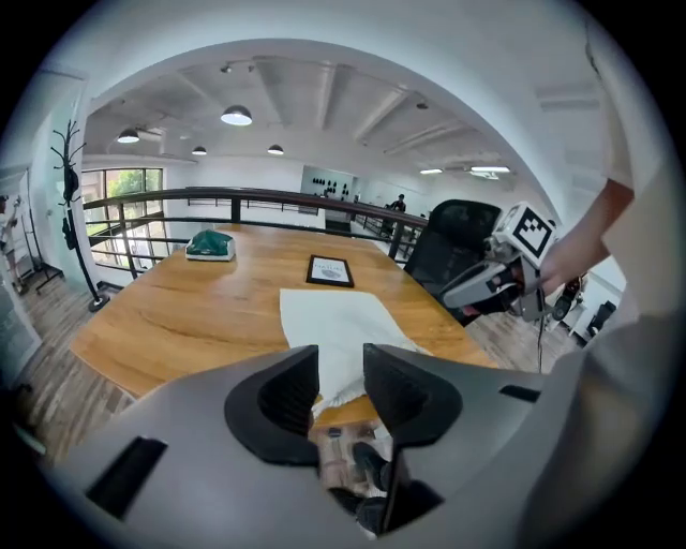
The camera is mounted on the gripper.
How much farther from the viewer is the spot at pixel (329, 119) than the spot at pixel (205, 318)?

Around 4.14 m deeper.

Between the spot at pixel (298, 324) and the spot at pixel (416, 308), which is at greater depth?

The spot at pixel (416, 308) sits farther back.

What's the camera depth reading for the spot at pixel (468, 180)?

4.57 m or so.

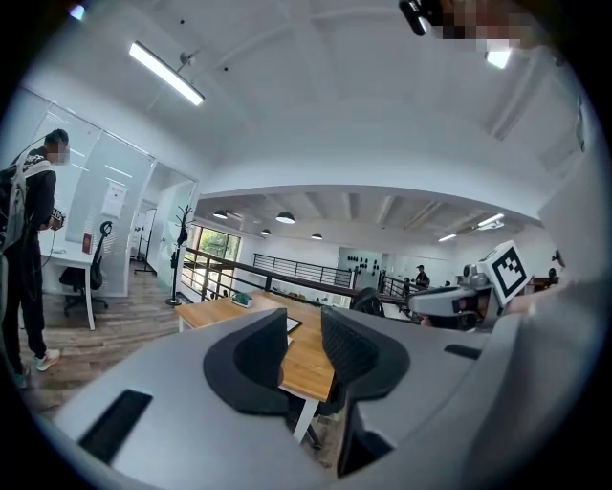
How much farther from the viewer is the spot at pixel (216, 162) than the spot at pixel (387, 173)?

Around 1.31 m deeper.

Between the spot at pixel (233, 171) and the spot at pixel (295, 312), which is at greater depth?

The spot at pixel (233, 171) sits farther back.

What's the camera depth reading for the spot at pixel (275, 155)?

2.08 m or so.

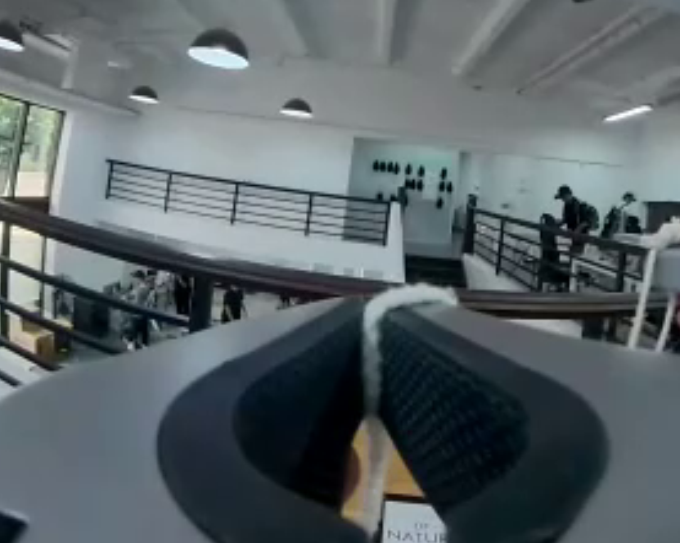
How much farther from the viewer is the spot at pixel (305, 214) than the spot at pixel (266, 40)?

Around 1.97 m deeper.

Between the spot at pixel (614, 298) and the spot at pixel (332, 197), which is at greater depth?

The spot at pixel (332, 197) sits farther back.

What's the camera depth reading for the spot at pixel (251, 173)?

7.23 m or so.

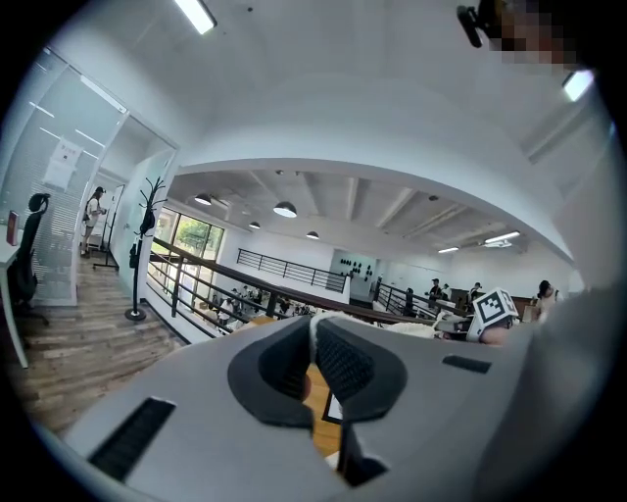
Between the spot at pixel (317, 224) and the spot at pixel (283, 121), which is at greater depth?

The spot at pixel (317, 224) sits farther back.

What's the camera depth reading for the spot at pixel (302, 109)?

1.40 m or so.

